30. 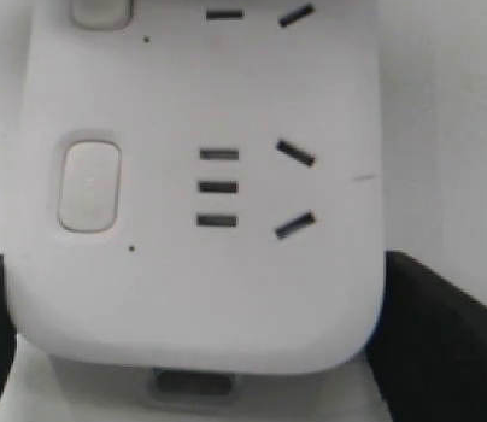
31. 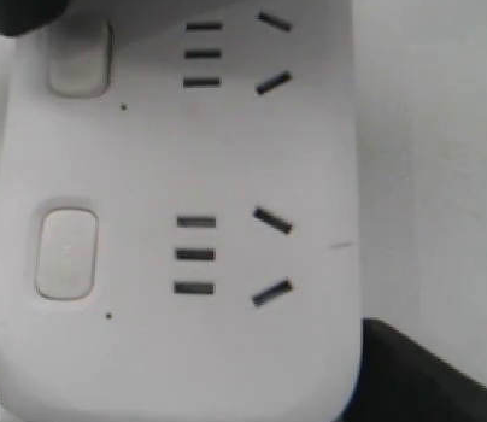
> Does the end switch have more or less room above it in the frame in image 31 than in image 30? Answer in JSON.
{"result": "more"}
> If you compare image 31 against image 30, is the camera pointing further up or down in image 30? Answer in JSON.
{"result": "down"}
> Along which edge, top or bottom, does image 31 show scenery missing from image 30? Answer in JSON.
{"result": "top"}
